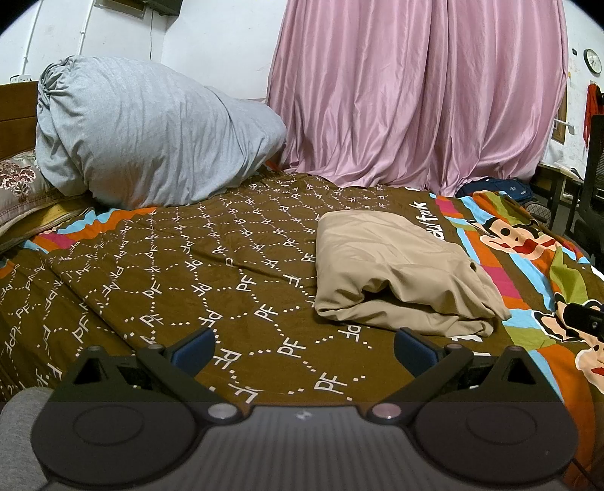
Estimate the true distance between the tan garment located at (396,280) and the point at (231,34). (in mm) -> I get 1713 mm.
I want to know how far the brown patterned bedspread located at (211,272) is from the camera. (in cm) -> Estimated at 42.0 cm.
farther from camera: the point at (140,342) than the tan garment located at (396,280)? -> Nope.
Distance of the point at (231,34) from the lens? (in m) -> Roughly 1.202 m.
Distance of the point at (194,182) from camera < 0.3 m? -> Nope.
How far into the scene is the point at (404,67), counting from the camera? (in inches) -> It's roughly 40.1 in from the lens.
